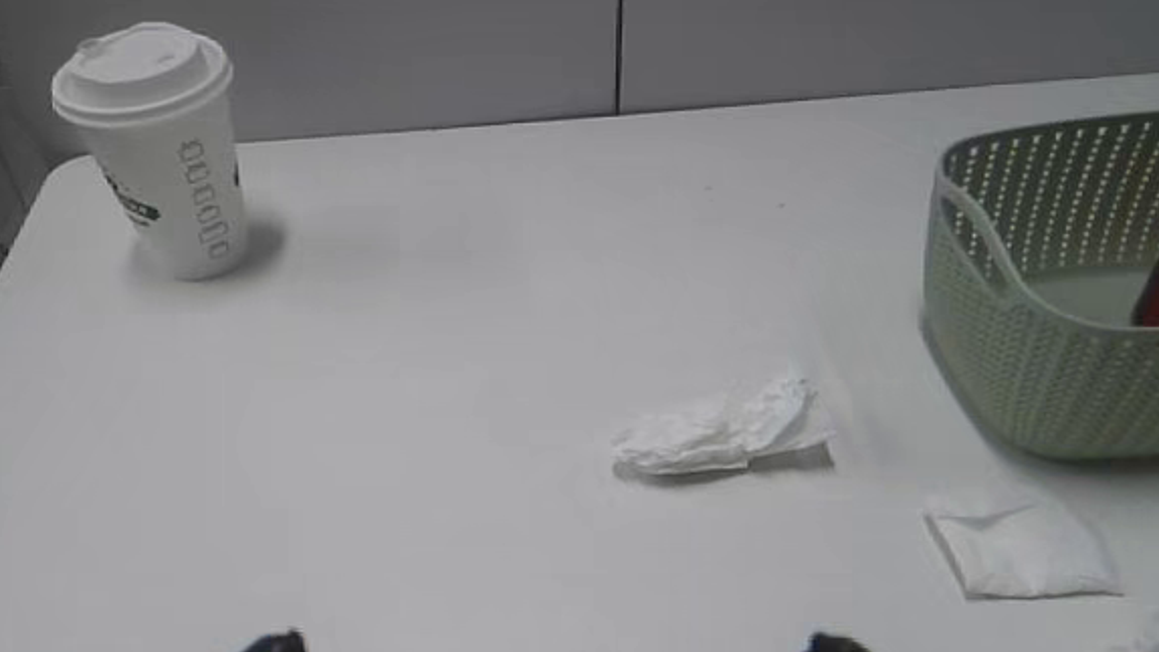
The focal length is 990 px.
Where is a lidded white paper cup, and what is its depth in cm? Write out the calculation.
Location: (156, 152)
Edge pixels: (111, 184), (228, 109)
Size in the image = sqrt((228 - 111)^2 + (184 - 109)^2) = 139 px
True size ≈ 7.4 cm
Distance = focal length * true size / size in the image = 990 * 7.4 / 139 = 52.7 cm
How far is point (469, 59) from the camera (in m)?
0.661
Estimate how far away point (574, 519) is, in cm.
45.0
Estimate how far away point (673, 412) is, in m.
0.469
